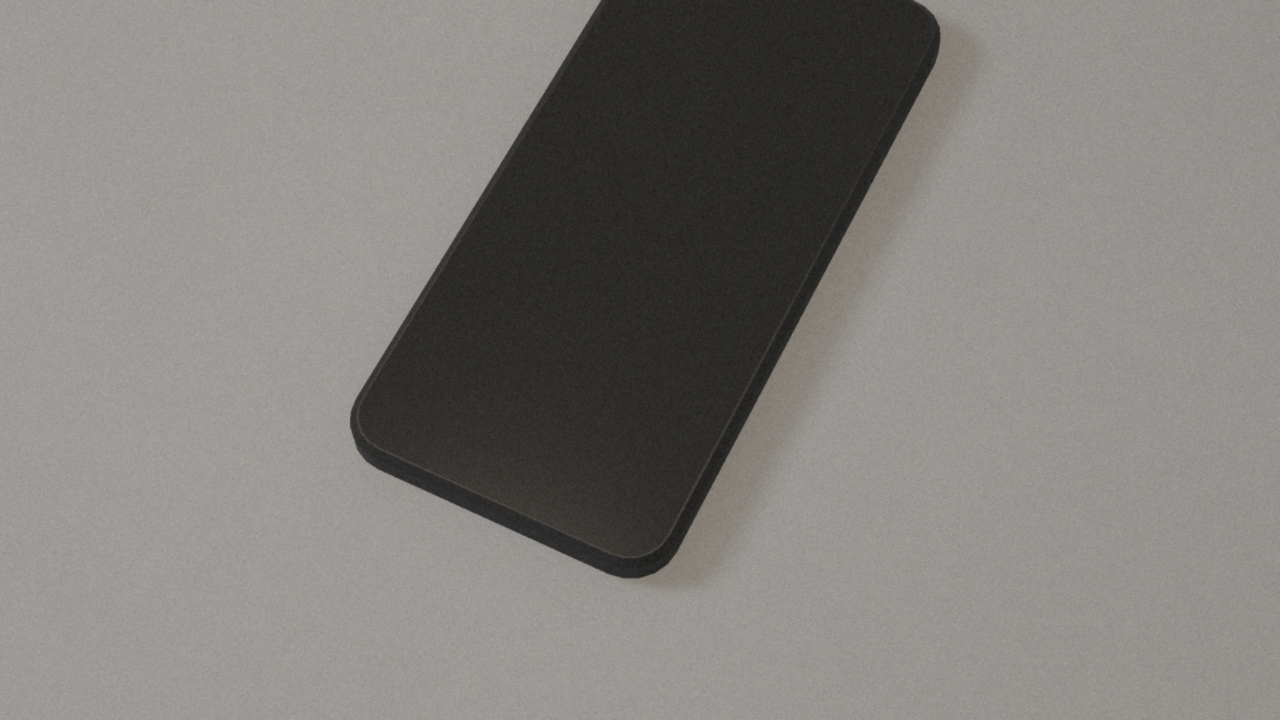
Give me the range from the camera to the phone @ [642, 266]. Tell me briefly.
The depth is 47.5 centimetres.

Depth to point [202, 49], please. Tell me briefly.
Around 51.3 centimetres.

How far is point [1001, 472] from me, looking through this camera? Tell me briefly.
Point [1001, 472] sits about 46.1 centimetres away.

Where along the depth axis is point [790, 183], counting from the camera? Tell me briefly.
About 48.4 centimetres from the camera.

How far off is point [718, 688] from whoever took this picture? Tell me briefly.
44.2 centimetres or so.

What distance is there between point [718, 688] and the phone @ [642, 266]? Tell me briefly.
My estimate is 8.9 centimetres.

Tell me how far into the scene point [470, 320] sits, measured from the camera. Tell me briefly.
Point [470, 320] sits about 47.0 centimetres away.

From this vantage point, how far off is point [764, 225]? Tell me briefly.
Depth: 47.9 centimetres.

